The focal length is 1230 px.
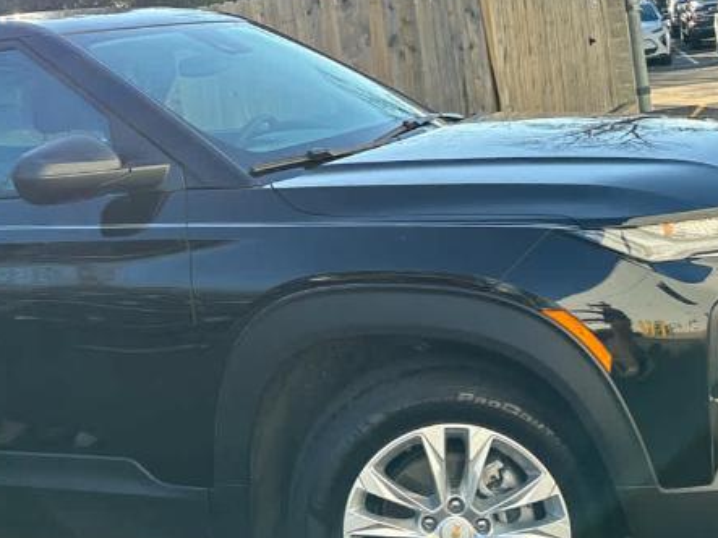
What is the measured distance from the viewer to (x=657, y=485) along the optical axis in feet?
9.73

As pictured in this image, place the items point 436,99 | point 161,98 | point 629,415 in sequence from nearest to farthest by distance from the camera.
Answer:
point 629,415 < point 161,98 < point 436,99

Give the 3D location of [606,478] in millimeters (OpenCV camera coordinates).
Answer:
(571, 483, 3040)

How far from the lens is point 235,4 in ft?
44.1

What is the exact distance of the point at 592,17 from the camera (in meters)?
14.5

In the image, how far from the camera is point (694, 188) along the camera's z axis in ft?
9.99

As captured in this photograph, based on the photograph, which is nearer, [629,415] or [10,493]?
[629,415]

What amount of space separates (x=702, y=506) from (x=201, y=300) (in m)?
1.28

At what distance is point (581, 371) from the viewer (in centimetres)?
294

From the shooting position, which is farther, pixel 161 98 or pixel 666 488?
pixel 161 98

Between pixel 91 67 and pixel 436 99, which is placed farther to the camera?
pixel 436 99

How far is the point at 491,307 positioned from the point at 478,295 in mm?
39

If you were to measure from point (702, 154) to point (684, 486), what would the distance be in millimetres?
879

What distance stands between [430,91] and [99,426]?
869 cm

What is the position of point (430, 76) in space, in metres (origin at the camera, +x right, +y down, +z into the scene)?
(0.67, -1.82, 11.69)

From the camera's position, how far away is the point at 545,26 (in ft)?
42.5

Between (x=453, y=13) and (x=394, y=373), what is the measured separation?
8712 millimetres

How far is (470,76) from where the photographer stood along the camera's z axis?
37.6ft

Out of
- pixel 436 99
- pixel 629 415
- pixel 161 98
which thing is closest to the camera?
pixel 629 415

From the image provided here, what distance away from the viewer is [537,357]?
294cm

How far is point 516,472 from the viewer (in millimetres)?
3095

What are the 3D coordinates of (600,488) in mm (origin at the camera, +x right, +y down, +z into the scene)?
(560, 510, 3061)

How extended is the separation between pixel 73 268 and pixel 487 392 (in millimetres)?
1153
